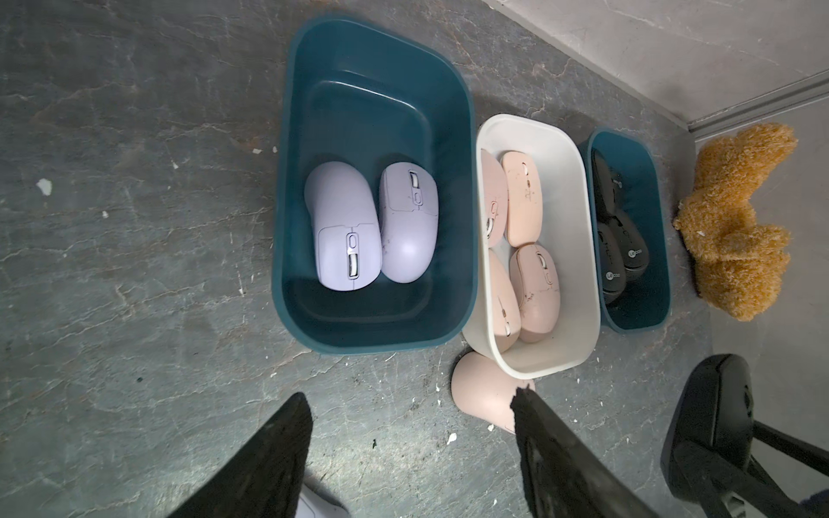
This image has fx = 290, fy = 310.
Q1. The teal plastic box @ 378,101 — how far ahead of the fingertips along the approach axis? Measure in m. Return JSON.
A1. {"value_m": 0.271}

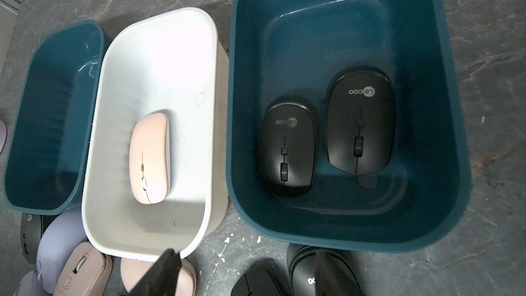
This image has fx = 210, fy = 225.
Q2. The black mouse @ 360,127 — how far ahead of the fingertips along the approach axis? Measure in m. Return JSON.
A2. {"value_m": 0.109}

